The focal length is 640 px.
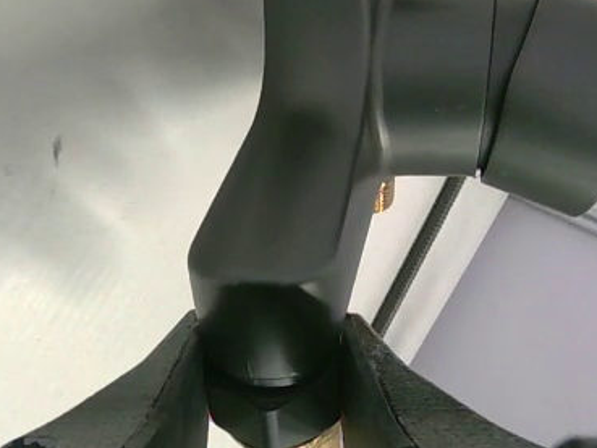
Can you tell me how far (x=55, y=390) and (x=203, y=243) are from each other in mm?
105

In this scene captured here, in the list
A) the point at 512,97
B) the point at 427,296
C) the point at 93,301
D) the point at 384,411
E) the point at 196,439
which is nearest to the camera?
the point at 384,411

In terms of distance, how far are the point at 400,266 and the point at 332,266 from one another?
43.2 centimetres

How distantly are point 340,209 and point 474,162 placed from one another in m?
0.04

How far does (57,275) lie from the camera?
0.17 metres

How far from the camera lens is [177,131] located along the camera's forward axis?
191mm

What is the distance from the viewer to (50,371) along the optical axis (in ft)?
0.62

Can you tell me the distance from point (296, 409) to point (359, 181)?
0.159 ft

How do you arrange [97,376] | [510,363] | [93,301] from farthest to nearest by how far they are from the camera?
[510,363]
[97,376]
[93,301]

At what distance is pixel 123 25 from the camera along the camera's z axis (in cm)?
15.4

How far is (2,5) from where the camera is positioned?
0.12 meters

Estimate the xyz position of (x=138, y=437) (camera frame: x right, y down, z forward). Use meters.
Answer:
(-0.020, 0.026, 0.077)

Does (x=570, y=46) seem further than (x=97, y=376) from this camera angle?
No

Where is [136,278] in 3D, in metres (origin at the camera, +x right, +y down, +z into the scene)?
(-0.053, 0.018, 0.208)

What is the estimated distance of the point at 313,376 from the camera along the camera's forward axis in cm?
12.8

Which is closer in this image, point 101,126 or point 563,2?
point 563,2

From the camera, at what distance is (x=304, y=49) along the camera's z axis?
135 millimetres

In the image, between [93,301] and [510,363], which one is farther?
[510,363]

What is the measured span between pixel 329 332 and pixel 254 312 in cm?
1.7

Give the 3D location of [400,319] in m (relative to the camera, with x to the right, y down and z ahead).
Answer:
(0.107, 0.101, 0.669)

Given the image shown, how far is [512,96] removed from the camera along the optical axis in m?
0.14

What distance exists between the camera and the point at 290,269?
118mm

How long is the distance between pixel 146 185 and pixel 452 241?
1.870 ft
